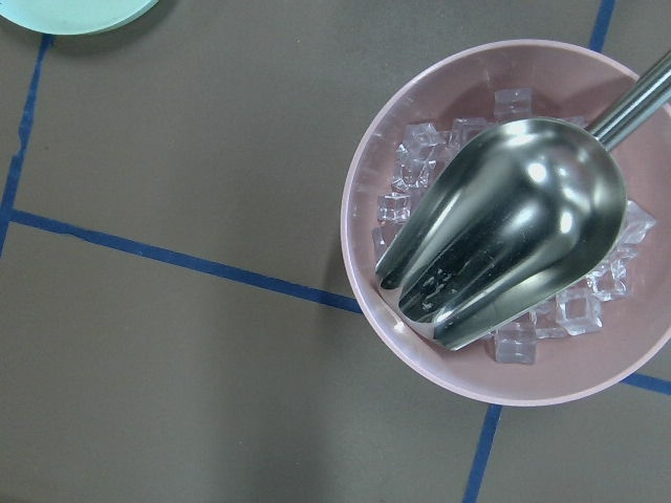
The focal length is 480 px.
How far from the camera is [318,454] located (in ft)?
1.204

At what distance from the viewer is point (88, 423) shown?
0.375m

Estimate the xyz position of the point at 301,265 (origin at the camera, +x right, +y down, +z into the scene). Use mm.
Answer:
(-27, 12, 366)

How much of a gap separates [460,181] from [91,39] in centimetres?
30.2

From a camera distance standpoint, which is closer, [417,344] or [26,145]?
[417,344]

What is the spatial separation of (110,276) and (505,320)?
28.8 centimetres

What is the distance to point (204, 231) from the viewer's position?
36.9 centimetres

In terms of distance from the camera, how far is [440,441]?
0.362m

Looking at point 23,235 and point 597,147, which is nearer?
point 597,147

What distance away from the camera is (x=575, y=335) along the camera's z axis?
1.013 feet

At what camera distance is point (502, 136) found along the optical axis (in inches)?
10.31

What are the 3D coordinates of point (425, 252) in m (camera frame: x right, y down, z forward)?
(0.053, 0.001, 0.289)

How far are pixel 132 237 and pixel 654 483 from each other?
43.1cm

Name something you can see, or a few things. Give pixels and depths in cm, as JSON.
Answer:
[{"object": "pink bowl", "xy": [354, 242], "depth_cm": 28.1}]

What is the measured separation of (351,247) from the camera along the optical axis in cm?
27.5

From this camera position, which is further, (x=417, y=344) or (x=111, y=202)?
(x=111, y=202)

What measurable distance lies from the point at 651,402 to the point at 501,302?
169 millimetres

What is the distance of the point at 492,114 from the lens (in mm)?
320
